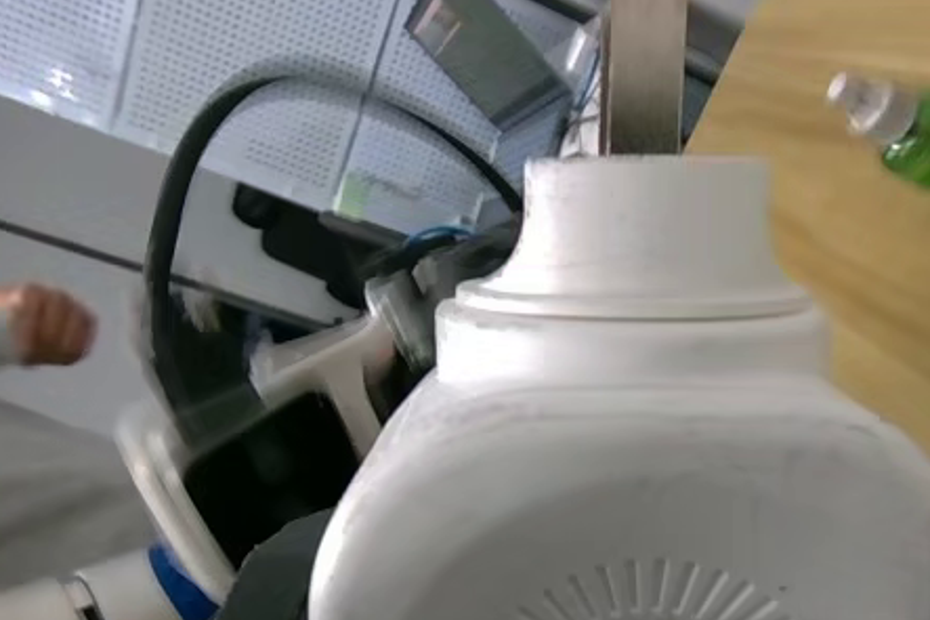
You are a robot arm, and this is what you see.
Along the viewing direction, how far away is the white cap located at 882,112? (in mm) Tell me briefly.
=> Along the camera's viewing axis, the white cap located at 882,112 is 395 millimetres out.
